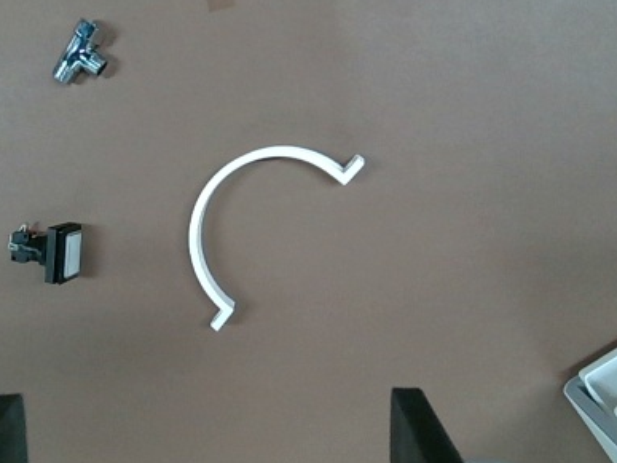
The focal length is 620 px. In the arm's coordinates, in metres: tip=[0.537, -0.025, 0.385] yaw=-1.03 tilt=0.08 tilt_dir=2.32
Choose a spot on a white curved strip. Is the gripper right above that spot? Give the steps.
White curved strip: pixel (343, 174)
Going straight down, the gripper lands at: (271, 194)
Error right in the picture ≈ 0.062 m
Error up in the picture ≈ 0.018 m
Picture right, in the arm's axes = (cos(yaw), sin(yaw)) = (cos(-1.03), sin(-1.03)) = (0.515, -0.857)
Picture up, in the arm's axes = (-sin(yaw), cos(yaw)) = (0.857, 0.515)
Move = error right * picture right + error up * picture up = 0.062 * (0.515, -0.857) + 0.018 * (0.857, 0.515) = (0.047, -0.044) m
New position = tip + move = (0.537, -0.025) + (0.047, -0.044) = (0.584, -0.069) m
Distance to move = sqrt(0.047^2 + (-0.044)^2) = 0.064 m
Lined up (within 0.02 m)? 0.064 >= 0.02, so no
